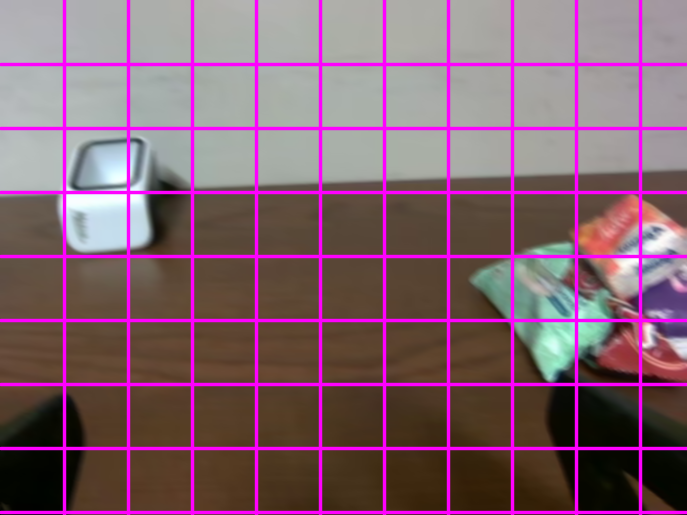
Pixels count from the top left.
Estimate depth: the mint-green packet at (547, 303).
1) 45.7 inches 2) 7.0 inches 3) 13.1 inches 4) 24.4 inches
3) 13.1 inches
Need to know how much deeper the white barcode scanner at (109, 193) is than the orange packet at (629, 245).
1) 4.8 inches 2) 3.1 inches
1) 4.8 inches
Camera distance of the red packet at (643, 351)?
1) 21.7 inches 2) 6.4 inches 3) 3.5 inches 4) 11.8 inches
4) 11.8 inches
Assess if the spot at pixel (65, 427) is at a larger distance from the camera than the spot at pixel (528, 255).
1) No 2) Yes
1) No
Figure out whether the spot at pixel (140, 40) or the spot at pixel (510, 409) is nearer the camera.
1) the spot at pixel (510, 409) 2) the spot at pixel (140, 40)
1) the spot at pixel (510, 409)
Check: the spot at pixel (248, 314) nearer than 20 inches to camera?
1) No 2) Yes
2) Yes
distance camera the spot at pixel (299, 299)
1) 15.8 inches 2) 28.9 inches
1) 15.8 inches
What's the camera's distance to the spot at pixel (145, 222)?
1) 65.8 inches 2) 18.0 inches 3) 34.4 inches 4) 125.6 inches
2) 18.0 inches
